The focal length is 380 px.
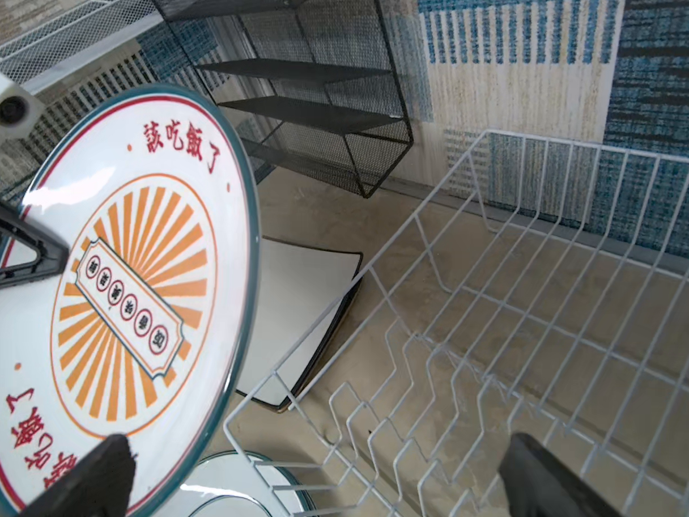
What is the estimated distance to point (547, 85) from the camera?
0.438 meters

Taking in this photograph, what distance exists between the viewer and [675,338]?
1.288ft

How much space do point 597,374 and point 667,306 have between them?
0.108 meters

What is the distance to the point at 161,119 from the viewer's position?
19.1 centimetres

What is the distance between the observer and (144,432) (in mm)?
161

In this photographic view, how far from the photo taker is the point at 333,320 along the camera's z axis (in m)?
0.476

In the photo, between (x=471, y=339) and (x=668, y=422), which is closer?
(x=668, y=422)

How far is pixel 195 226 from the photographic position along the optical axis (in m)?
0.179

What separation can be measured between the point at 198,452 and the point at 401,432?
0.314m

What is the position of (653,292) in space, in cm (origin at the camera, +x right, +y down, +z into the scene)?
(32.3, 3.2, 42.8)

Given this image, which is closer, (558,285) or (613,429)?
(613,429)

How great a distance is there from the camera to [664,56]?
0.360m

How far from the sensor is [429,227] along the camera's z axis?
58.5 centimetres

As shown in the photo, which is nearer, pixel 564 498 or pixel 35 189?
pixel 564 498

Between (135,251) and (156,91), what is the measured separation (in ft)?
0.257

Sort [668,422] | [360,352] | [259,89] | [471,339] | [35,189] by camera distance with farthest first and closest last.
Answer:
[259,89], [360,352], [471,339], [668,422], [35,189]

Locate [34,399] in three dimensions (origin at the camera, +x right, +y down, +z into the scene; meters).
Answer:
(-0.165, 0.070, 0.195)

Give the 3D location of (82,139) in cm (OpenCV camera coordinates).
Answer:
(-15.6, -6.6, 21.4)

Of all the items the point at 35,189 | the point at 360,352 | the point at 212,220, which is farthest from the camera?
the point at 360,352

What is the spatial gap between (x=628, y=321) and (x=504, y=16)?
0.326 m

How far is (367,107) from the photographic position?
0.594 meters

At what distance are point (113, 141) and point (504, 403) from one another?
397mm

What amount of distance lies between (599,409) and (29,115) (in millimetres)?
510
